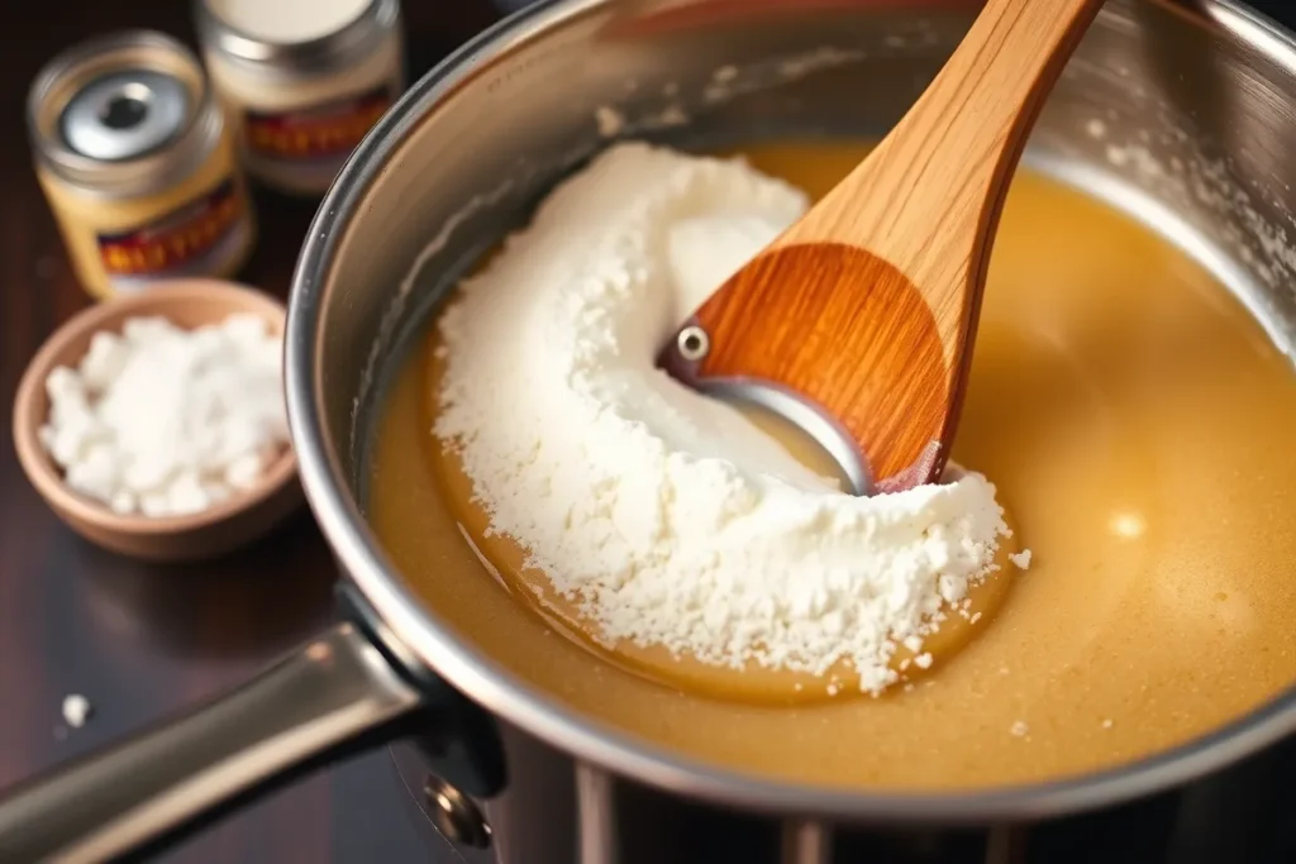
The distance from the camera to the small wooden bowl @ (143, 528) is 47cm.
Looking through the camera, the jar with metal lid @ (139, 163) is about 51cm away.
Comparing how far the jar label @ (179, 240) and the flour clump @ (680, 449) are from the camera, the farther is the jar label.
For pixel (566, 421) versus pixel (236, 95), closer to the camera is pixel (566, 421).
The camera depth at pixel (70, 728) is 47cm.
The 3D distance between the jar with metal lid @ (139, 163) and the jar label @ (179, 240) comes to 2cm.
Going straight from the small wooden bowl @ (143, 528) to the flour clump @ (680, 449) covers 12cm.
